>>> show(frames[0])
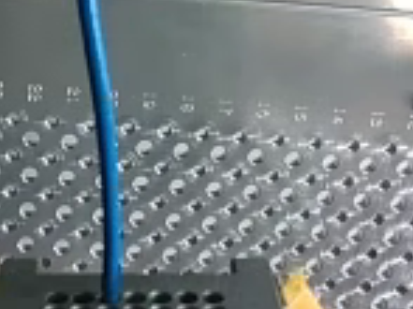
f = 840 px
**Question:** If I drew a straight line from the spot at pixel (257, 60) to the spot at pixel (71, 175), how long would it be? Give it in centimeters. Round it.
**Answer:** Between the spot at pixel (257, 60) and the spot at pixel (71, 175), the distance is 11 cm.

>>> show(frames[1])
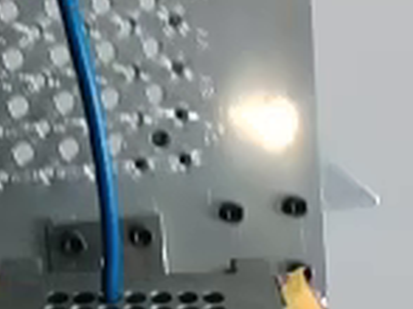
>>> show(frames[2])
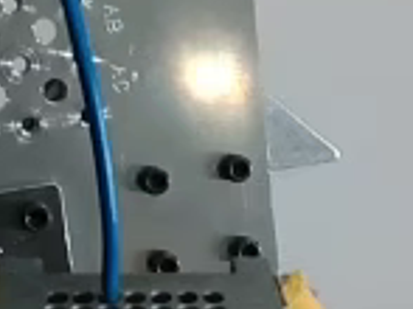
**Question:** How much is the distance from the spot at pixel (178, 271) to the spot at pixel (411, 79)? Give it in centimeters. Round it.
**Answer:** In the real scene, the spot at pixel (178, 271) and the spot at pixel (411, 79) are separated by 13 cm, point to point.

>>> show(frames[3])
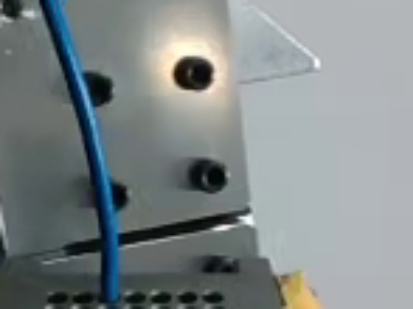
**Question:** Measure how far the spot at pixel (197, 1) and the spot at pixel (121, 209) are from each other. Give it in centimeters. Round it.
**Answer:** The real-world distance between the spot at pixel (197, 1) and the spot at pixel (121, 209) is approximately 6 cm.

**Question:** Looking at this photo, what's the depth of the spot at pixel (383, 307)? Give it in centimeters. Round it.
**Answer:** Along the camera's viewing axis, the spot at pixel (383, 307) is 32 cm out.

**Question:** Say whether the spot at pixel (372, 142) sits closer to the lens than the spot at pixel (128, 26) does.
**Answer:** Nope.

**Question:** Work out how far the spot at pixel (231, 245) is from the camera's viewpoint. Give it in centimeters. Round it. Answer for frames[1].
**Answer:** Measured from the camera, the spot at pixel (231, 245) is 38 cm away.

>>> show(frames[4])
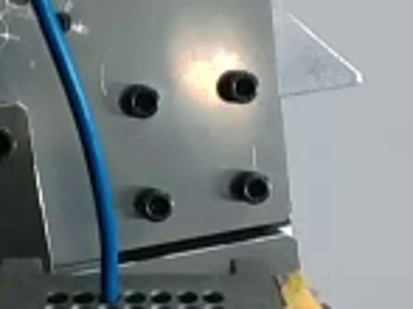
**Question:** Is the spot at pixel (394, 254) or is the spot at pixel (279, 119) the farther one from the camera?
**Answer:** Between the spot at pixel (394, 254) and the spot at pixel (279, 119), the one lying at greater depth is the spot at pixel (394, 254).

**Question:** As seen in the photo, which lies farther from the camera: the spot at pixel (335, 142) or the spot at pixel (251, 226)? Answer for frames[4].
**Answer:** Comparing the spot at pixel (251, 226) and the spot at pixel (335, 142), the more distant object is the spot at pixel (335, 142).

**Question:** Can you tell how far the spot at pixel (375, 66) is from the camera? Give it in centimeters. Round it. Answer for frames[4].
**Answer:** The range from the camera to the spot at pixel (375, 66) is 29 cm.

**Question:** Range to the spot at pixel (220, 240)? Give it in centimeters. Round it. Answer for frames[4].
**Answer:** The range from the camera to the spot at pixel (220, 240) is 26 cm.

